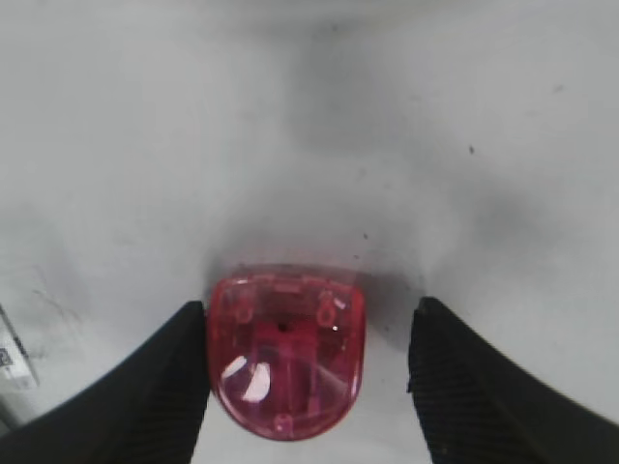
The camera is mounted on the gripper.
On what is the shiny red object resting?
The shiny red object is resting on a pale grey surface.

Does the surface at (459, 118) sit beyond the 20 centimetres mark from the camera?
no

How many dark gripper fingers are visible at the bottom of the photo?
Two dark gripper fingers are visible.

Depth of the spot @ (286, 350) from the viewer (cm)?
10.9

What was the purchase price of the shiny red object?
The price of the shiny red object cannot be determined from the photo.

